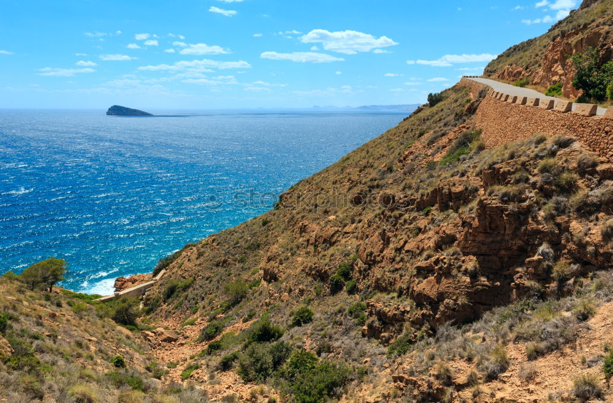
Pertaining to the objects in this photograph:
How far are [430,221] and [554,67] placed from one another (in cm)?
1687

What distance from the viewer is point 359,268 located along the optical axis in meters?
18.9

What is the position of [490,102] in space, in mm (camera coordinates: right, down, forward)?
(12292, -6606, 22797)

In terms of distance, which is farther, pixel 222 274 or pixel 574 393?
pixel 222 274

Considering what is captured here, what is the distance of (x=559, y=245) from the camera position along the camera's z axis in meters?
10.8

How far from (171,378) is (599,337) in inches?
687

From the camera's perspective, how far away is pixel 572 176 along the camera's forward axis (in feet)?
37.5

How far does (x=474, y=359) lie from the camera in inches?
369

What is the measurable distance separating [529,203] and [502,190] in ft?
3.29

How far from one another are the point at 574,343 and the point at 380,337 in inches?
280

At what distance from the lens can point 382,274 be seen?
16359mm

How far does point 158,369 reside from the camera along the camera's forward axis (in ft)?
58.5

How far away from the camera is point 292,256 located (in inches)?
1041

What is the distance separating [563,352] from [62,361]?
53.1ft

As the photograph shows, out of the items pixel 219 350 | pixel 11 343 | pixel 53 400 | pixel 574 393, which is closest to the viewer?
pixel 574 393

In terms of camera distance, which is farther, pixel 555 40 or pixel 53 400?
pixel 555 40

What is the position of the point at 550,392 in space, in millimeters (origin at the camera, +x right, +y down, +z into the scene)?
(5213, 4098, 7309)

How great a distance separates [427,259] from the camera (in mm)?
14133

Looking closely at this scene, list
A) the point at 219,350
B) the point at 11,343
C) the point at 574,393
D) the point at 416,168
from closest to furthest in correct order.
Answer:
the point at 574,393
the point at 11,343
the point at 219,350
the point at 416,168

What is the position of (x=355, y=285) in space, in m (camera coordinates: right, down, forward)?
(2.69, 4.56, 18.61)

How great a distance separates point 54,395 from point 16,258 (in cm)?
4520

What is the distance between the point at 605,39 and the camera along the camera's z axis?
738 inches

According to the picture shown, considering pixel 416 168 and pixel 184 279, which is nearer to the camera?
pixel 416 168
